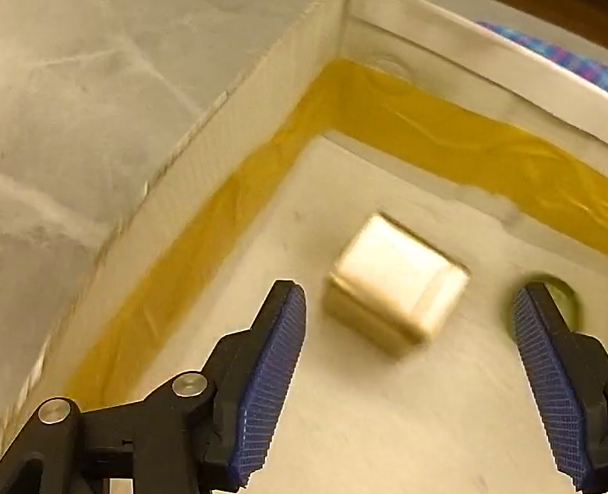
- Looking at this photo, what's the depth of the point at (x=449, y=436)? Measure in centimeters.
- 22.2 cm
- From the camera's point of view, is the point at (x=228, y=460) or the point at (x=301, y=393) farther away?
- the point at (x=301, y=393)
- how far is it the point at (x=550, y=86) to the point at (x=323, y=394)
Measure in centimeters.
- 17.6 cm
- Give me the range from the camera to the point at (x=114, y=368). Measure in centimeters.
- 16.0 cm
- Compared with the point at (x=550, y=86), is the point at (x=323, y=394) closer to the camera? True or false?
- false
